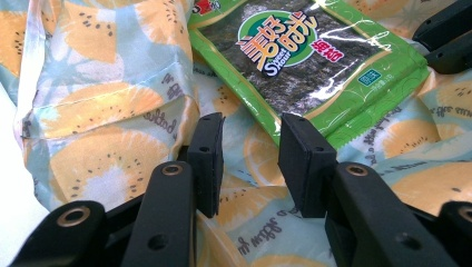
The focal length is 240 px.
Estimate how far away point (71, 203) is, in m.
0.062
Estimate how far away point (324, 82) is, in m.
0.138
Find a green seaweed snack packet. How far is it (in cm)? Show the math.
Position in the image: (308, 61)
Endpoints: (217, 73), (428, 73)
Size in pixels = 428 - 217 = 211 px
Real size ~ 12.7 cm
Depth = focal length * real size / size in pixels = 240 * 12.7 / 211 = 14.4 cm
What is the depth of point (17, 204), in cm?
13.4
